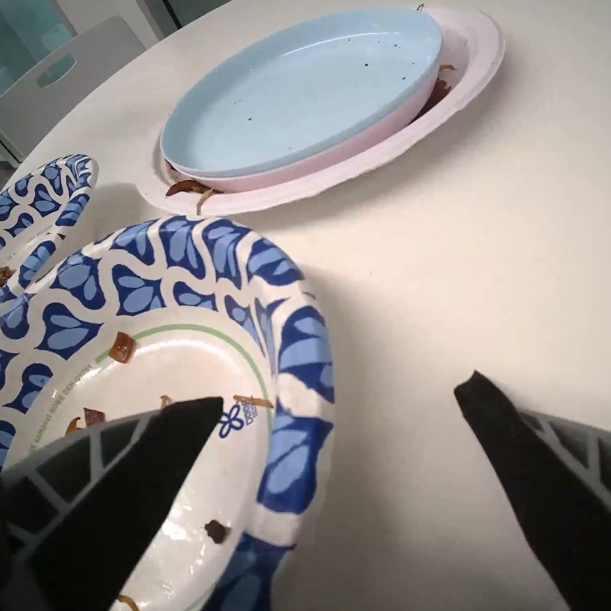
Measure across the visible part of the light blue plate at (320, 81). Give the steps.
Physical span ≈ 18.3 cm
Opposite edges: (162, 153), (439, 28)
Apparent span = sqrt((439 - 162)^2 + (153 - 28)^2) = 304 px
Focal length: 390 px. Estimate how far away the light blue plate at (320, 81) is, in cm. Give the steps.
Distance from the camera = focal length * physical span / apparent span = 390 * 18.3 / 304 = 23.5 cm
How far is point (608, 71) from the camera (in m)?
0.200
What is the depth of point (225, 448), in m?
0.137
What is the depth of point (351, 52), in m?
0.259
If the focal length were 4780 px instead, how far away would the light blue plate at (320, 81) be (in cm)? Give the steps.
Distance from the camera = focal length * physical span / apparent span = 4780 * 18.3 / 304 = 287.7 cm
